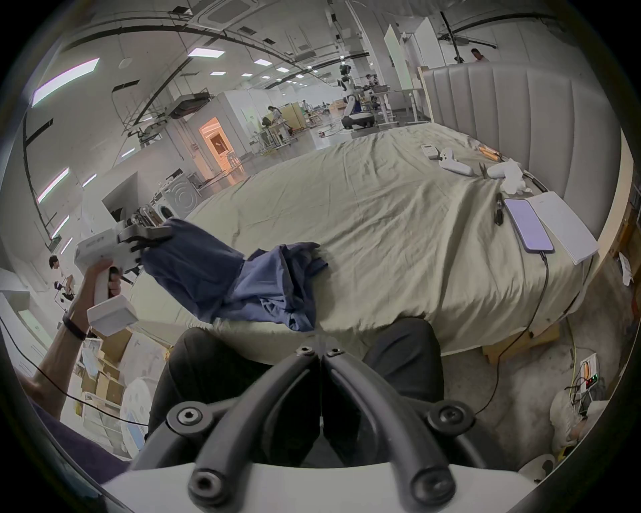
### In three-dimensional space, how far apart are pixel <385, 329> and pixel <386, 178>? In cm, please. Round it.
Around 45 cm, point to point.

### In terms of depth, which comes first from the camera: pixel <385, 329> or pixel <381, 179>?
Pixel <385, 329> is in front.

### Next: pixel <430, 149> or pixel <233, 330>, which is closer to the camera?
Pixel <233, 330> is the nearer one.

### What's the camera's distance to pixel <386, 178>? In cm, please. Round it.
Roughly 52 cm.

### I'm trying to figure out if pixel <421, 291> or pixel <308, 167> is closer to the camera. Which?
Pixel <421, 291> sits closer.

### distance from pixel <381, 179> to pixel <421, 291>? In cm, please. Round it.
Estimated: 39 cm.

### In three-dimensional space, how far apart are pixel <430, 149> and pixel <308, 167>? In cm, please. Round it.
They're about 55 cm apart.

